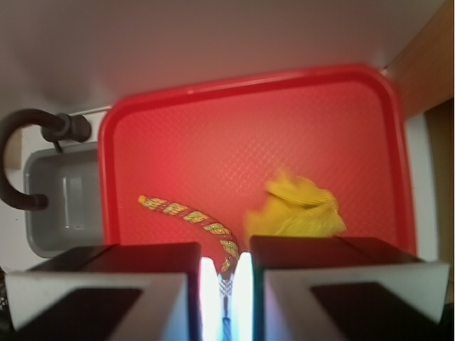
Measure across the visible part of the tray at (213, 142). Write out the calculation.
Real size ≈ 39.3 cm
Edge pixels: (102, 200), (406, 158)
Apparent size = sqrt((406 - 102)^2 + (200 - 158)^2) = 307 px
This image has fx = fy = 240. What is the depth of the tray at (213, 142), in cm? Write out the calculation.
Distance = focal length * real size / apparent size = 240 * 39.3 / 307 = 30.7 cm
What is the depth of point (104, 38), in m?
0.219
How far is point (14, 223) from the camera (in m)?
0.387
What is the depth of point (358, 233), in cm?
28.3
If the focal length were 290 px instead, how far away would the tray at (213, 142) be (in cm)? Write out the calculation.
Distance = focal length * real size / apparent size = 290 * 39.3 / 307 = 37.1 cm
